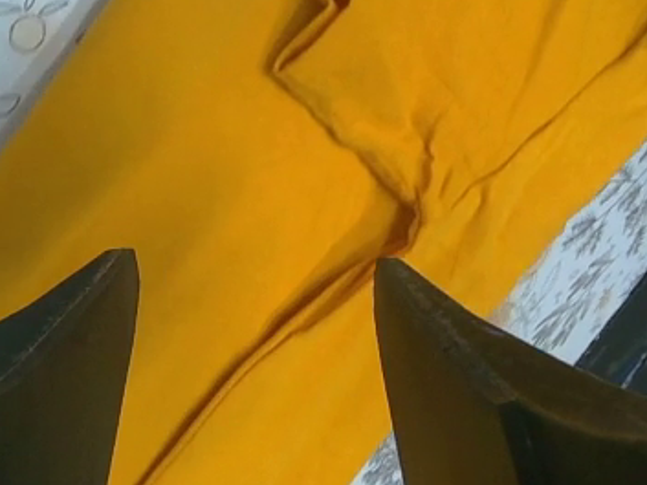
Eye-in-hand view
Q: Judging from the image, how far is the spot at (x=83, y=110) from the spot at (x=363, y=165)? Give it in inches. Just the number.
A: 3.9
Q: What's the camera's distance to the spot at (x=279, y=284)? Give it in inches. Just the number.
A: 9.2
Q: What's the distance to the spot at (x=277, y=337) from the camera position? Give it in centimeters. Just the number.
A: 24.1
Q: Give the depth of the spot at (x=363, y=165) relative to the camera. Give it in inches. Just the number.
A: 9.2
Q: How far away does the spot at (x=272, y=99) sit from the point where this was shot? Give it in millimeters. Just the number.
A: 199
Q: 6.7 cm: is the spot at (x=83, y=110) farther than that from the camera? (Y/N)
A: Y
